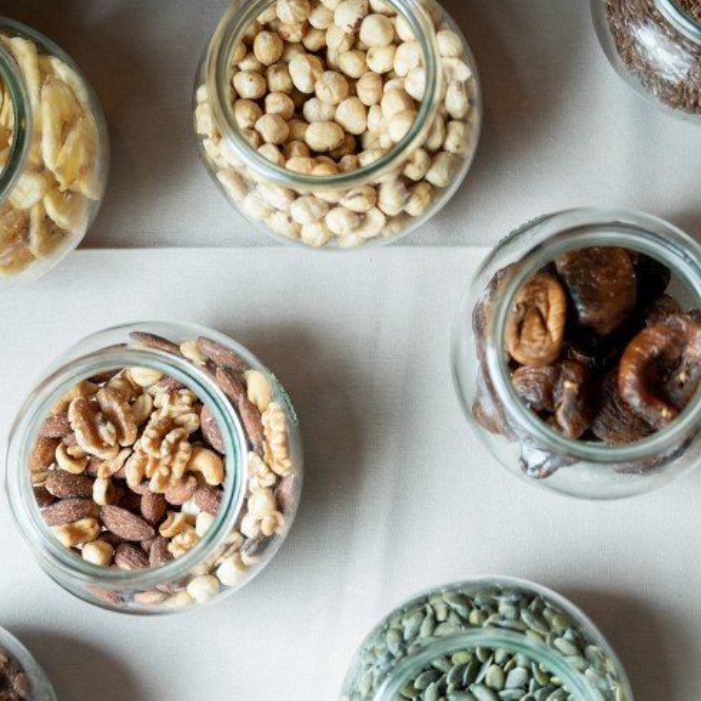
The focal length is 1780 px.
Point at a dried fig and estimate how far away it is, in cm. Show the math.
Location: (663, 369)
Opposite edges: (640, 417), (688, 316)
Size in pixels = √((688 − 640)² + (417 − 316)²) = 112 px
Actual size ≈ 4.1 cm
Distance from the camera = focal length × actual size ÷ size in pixels = 1780 × 4.1 ÷ 112 = 65.2 cm
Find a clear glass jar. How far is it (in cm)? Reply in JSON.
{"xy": [545, 441], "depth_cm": 64.5}
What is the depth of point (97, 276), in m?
0.744
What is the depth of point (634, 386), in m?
0.648
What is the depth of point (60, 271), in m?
0.744
